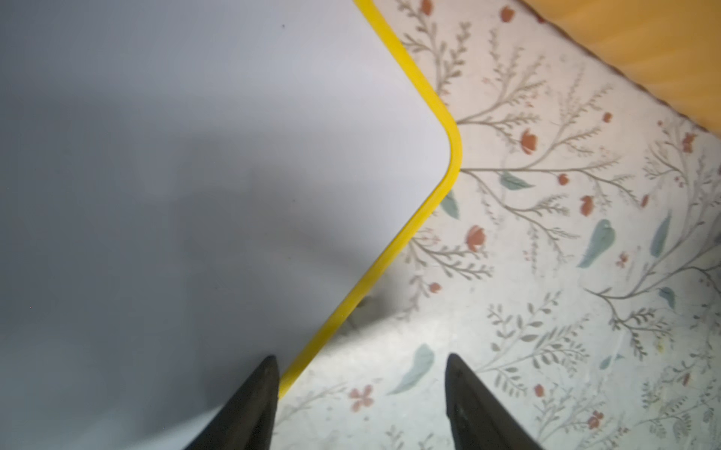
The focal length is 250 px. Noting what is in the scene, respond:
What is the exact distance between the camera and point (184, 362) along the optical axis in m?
0.092

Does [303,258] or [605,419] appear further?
[605,419]

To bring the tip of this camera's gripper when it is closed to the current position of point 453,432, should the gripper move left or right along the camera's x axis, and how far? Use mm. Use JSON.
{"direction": "right", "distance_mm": 32}

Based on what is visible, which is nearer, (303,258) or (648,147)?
(303,258)

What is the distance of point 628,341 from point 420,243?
0.573 feet

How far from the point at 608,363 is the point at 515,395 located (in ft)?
0.258

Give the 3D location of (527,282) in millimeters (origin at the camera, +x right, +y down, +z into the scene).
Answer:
(90, 30, 137)

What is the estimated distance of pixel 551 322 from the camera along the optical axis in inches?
5.73

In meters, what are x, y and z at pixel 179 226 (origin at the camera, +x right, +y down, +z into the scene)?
(-0.062, 0.001, 0.087)

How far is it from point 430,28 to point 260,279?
0.386 ft

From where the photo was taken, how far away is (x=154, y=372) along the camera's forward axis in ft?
0.293

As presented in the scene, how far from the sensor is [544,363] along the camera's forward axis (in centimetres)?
14.8

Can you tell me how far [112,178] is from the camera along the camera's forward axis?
0.262ft

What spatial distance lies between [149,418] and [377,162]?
123mm

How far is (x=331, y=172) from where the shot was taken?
0.100m

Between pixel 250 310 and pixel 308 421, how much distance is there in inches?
2.11

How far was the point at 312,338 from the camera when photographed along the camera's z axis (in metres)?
0.105

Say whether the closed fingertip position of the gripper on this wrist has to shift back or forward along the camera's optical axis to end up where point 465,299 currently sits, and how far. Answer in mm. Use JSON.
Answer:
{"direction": "forward", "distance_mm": 30}

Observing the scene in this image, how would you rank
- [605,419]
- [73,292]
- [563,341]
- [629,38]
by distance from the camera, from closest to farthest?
1. [73,292]
2. [629,38]
3. [563,341]
4. [605,419]

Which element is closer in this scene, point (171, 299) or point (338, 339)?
point (171, 299)

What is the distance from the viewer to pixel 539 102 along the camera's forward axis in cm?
12.5

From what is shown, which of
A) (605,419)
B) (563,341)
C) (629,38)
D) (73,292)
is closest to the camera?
(73,292)

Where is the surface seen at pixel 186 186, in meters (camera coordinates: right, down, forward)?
(-0.059, -0.012, 0.086)

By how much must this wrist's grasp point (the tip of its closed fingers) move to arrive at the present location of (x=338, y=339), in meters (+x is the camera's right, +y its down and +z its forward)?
(-0.009, -0.004, 0.013)

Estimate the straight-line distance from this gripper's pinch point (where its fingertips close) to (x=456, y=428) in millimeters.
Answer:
36

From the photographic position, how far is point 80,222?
79 millimetres

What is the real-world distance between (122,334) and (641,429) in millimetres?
323
